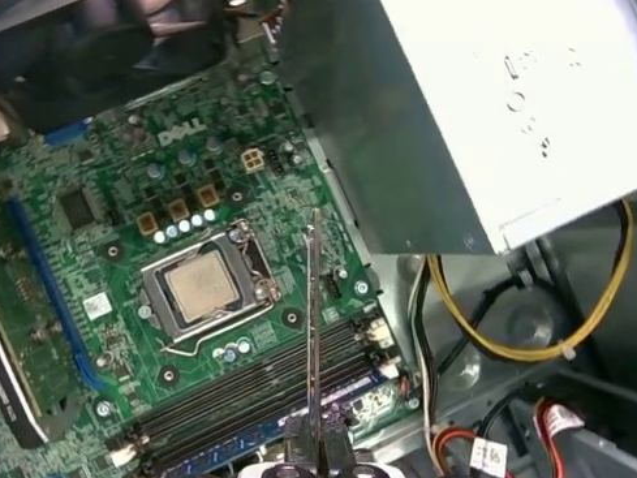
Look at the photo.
Which is farther away in this picture, the silver power supply at pixel column 481, row 73 or the socket at pixel column 202, row 291?
Answer:
The socket
Say the depth of the motherboard at pixel column 129, row 192.
Answer:
0.282m
How much is the distance from point column 90, row 399 to the motherboard at pixel column 129, row 192?
Answer:
0.116m
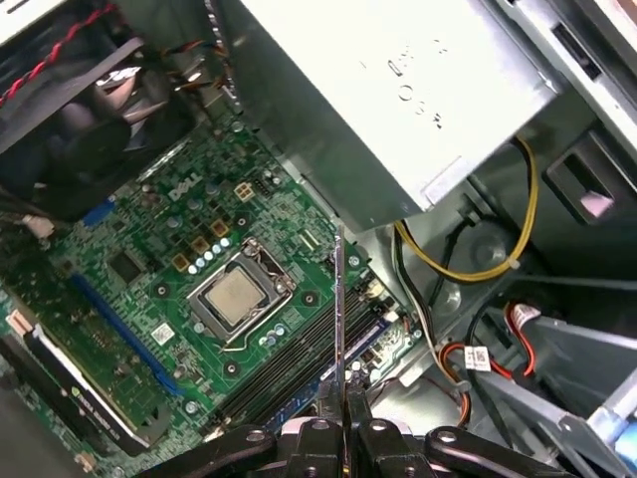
Which is farther away in this picture, point column 593, row 90 or the processor socket at pixel column 234, row 296?
Answer:
The processor socket at pixel column 234, row 296
Say the depth of point column 191, row 80.
Answer:
0.251m
How much is the distance from point column 191, row 80 to the processor socket at pixel column 234, row 296?
Answer:
0.147m
